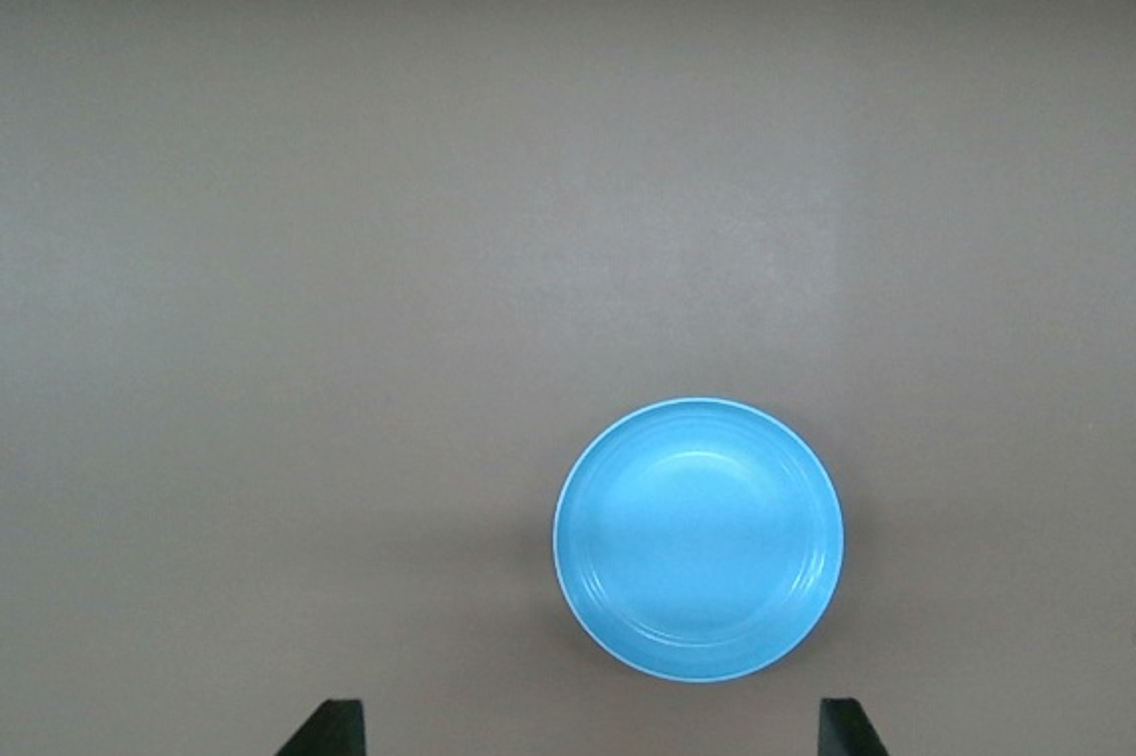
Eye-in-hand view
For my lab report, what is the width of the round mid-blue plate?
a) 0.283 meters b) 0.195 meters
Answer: b) 0.195 meters
